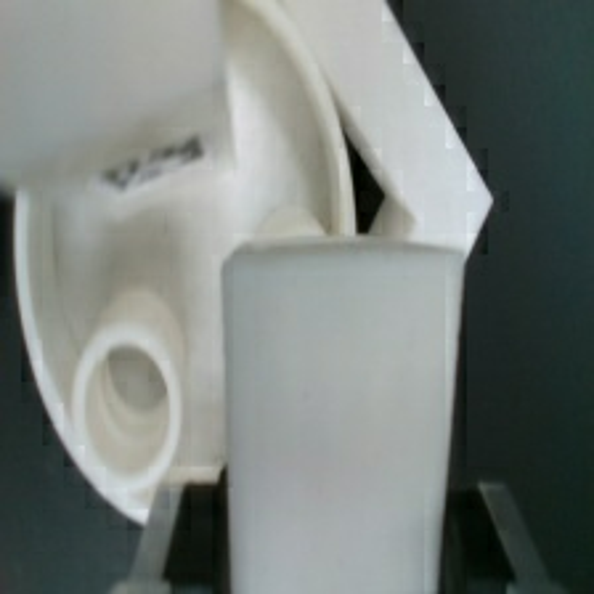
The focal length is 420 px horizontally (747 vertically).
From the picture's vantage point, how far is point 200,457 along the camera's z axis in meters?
0.16

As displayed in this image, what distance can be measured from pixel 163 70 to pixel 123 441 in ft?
0.34

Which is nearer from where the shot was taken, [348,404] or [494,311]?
[348,404]

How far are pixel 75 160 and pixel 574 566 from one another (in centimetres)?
25.5

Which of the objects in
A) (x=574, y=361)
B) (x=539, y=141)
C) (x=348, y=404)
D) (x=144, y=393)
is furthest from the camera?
(x=574, y=361)

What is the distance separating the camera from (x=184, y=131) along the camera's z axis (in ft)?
0.26

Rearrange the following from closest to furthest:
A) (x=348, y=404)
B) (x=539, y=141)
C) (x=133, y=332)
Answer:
1. (x=348, y=404)
2. (x=133, y=332)
3. (x=539, y=141)

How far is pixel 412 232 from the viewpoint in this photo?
0.14m

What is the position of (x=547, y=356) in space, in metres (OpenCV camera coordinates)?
(0.115, 0.017, 0.197)

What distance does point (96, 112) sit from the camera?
0.203ft

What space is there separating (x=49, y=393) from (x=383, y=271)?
0.11m

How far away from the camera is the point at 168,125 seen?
0.07 metres

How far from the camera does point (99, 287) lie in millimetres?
145

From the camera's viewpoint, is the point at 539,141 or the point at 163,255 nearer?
the point at 163,255

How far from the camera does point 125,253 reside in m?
0.14

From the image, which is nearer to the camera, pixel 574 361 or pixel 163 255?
pixel 163 255

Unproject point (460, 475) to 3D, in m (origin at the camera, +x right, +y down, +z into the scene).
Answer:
(0.075, 0.049, 0.199)

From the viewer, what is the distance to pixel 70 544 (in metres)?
0.17

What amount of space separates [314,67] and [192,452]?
9.2 centimetres

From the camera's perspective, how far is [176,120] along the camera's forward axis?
70 millimetres

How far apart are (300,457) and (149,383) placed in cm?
10.2

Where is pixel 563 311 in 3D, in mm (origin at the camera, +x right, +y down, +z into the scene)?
(122, 5, 195)
